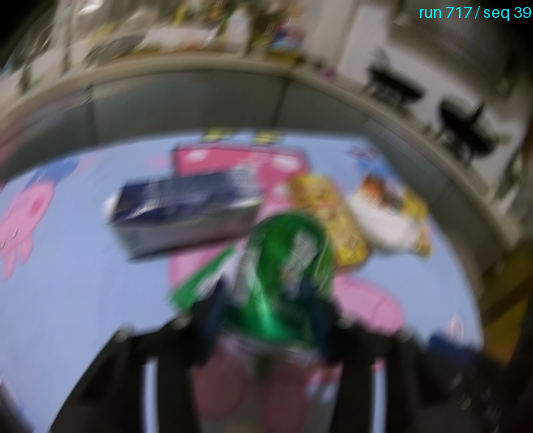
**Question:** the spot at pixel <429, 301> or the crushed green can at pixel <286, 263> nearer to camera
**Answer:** The crushed green can at pixel <286, 263>.

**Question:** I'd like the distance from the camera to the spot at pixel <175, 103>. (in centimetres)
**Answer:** About 50.0 cm.

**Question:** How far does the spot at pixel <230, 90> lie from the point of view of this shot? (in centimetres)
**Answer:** About 60.2 cm.

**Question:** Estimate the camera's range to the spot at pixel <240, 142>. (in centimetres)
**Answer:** About 31.1 cm.

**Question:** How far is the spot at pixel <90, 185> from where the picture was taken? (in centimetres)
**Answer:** About 19.0 cm.

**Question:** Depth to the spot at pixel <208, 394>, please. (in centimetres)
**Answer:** About 10.8 cm.

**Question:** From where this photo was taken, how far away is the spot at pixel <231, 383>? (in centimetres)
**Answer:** About 11.7 cm.

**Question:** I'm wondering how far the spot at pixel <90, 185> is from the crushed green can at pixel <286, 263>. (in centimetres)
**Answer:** About 26.1 cm.

